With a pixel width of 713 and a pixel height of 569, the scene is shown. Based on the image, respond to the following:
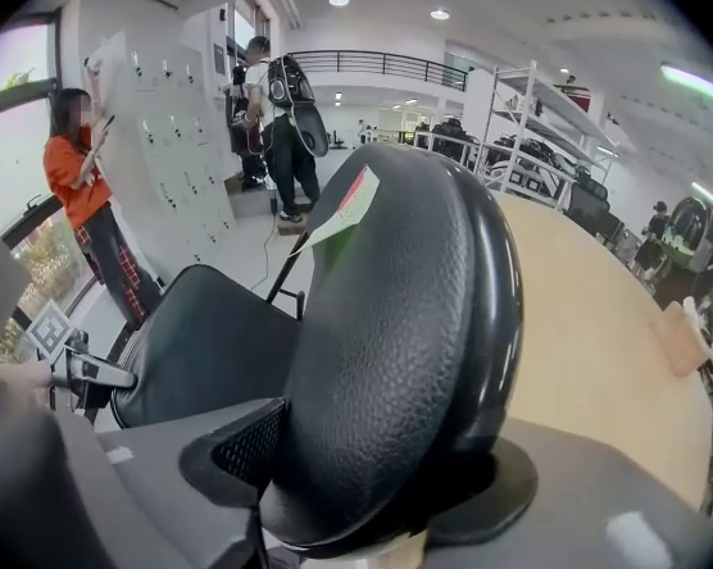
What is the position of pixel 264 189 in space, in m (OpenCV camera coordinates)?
(-1.092, -1.175, 2.121)

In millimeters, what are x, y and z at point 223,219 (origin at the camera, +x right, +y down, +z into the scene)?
(-1274, -655, 1635)

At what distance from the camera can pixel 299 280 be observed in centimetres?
132.9

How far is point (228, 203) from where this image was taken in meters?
1.712

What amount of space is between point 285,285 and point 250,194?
1532 mm

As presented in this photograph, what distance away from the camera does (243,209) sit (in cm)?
213.5

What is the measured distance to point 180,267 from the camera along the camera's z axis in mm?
1176

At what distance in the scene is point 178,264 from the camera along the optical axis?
1161 millimetres

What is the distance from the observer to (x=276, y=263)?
4.836 feet

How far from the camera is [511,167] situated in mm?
1490

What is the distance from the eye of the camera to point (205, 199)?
4.368ft

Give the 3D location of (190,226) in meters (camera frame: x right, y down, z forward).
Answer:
(-1.226, -0.467, 1.164)

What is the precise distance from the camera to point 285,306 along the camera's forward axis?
3.705 ft
